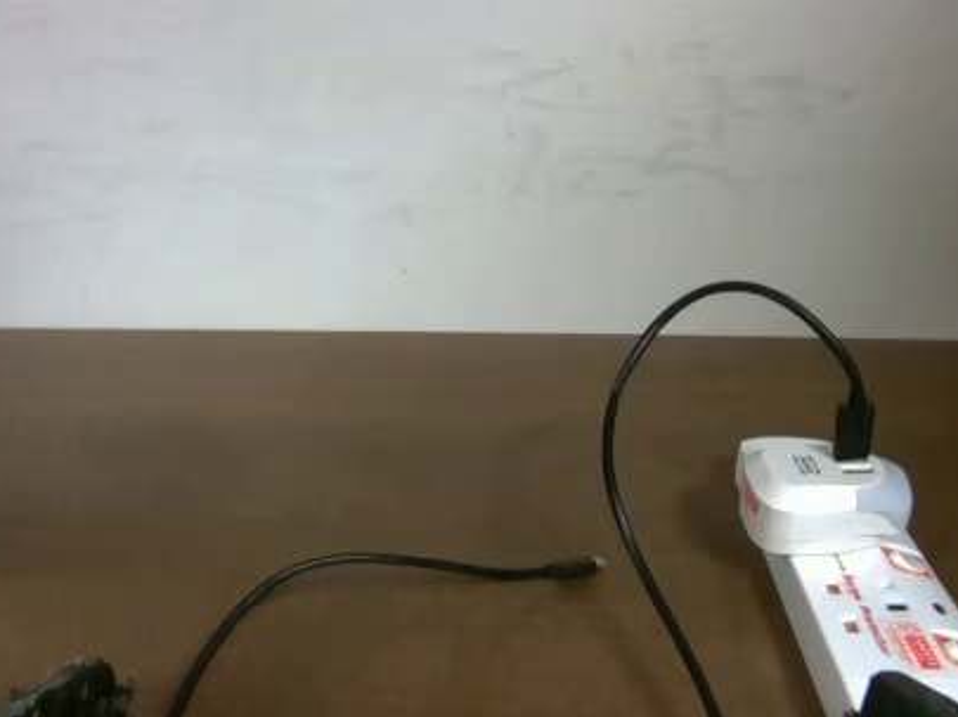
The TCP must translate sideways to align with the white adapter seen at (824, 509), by 0.141 m to the right.
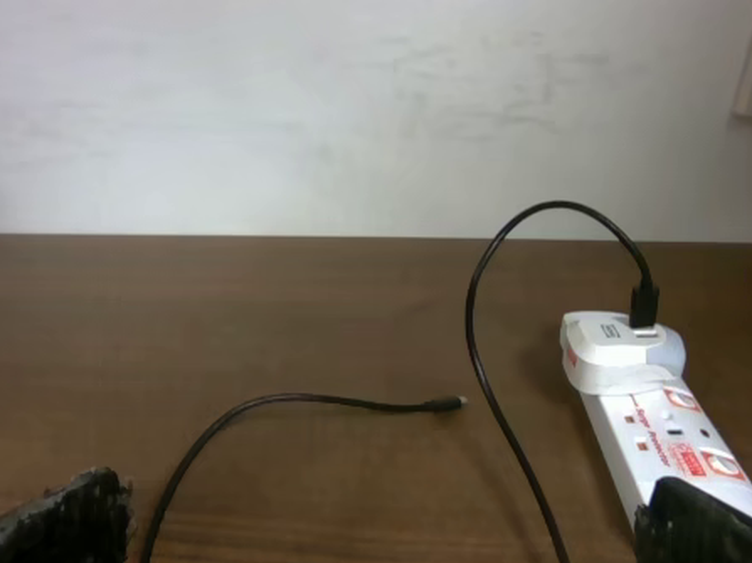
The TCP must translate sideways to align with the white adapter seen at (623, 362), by 0.141 m to the right.
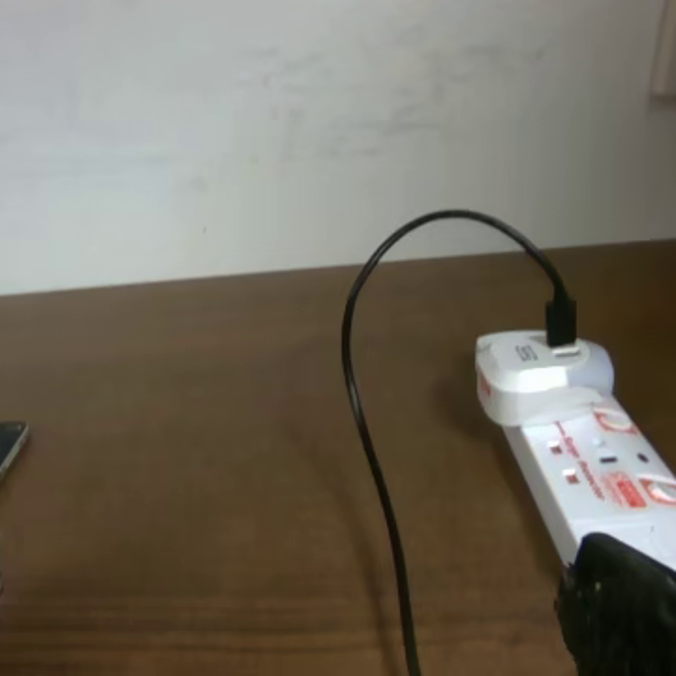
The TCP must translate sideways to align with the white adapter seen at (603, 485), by 0.154 m to the right.
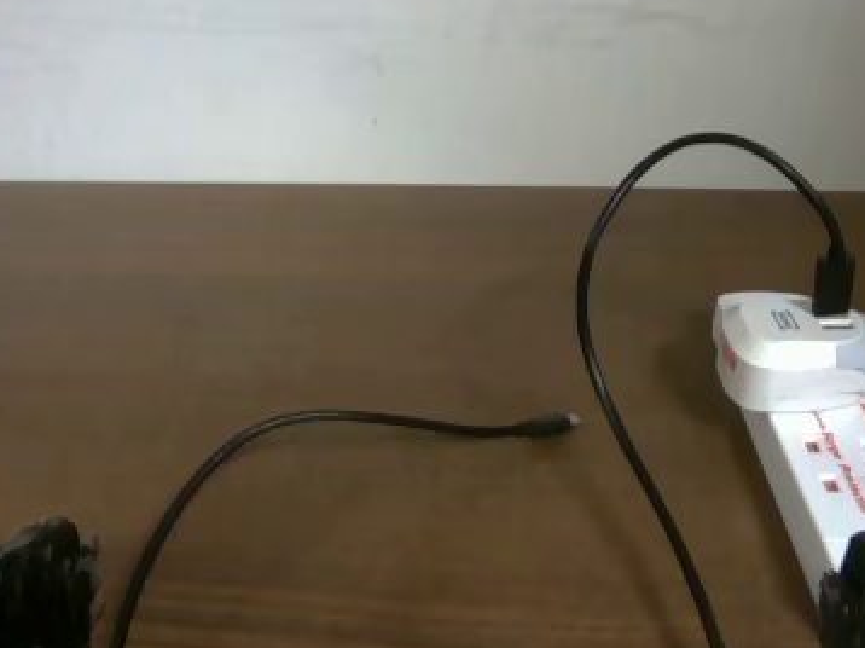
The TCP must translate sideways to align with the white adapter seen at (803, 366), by 0.141 m to the right.
